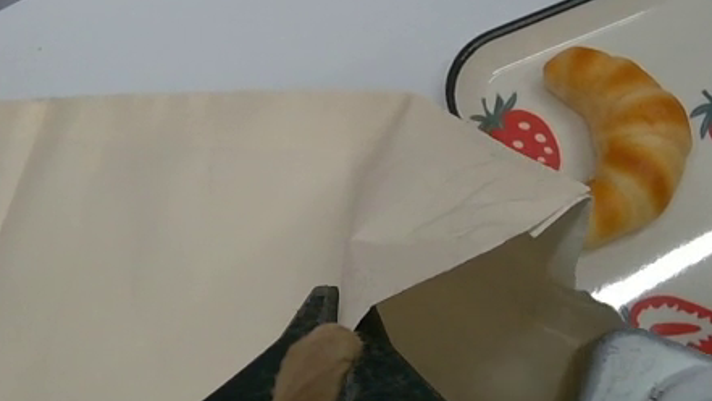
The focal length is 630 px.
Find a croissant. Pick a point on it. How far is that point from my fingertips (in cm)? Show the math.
Where the fingertips would meet: at (342, 302), depth ≈ 14.9 cm
Croissant: at (638, 123), depth ≈ 32.9 cm
Forward = object depth - fingertip depth = 32.9 - 14.9 = 18.0 cm
Right of the fingertips ≈ 14.7 cm
Down from the fingertips ≈ -7.4 cm
Straight-line distance = √(forward² + right² + down²) = √(18.0² + 14.7² + (-7.4)²) = 24.4 cm
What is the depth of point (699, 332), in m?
0.331
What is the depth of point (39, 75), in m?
0.443
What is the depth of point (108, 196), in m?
0.391
